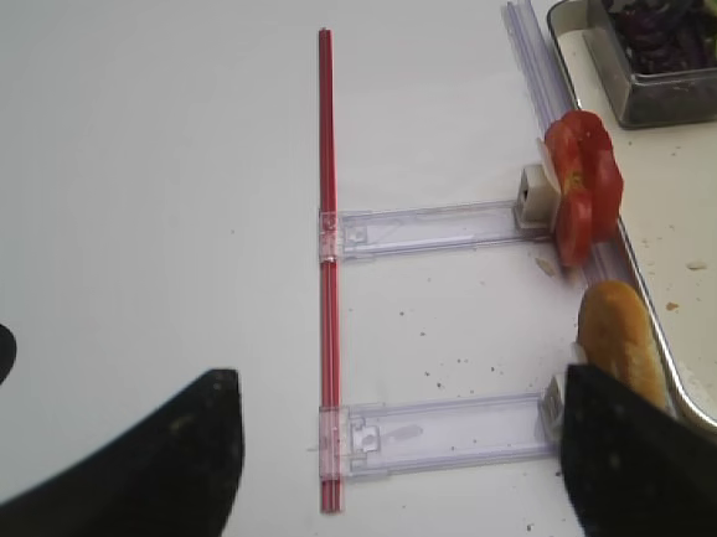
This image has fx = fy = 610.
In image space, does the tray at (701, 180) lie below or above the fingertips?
Above.

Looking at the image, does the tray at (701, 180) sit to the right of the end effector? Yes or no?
yes

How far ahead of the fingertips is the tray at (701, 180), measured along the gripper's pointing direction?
About 30.5 centimeters.

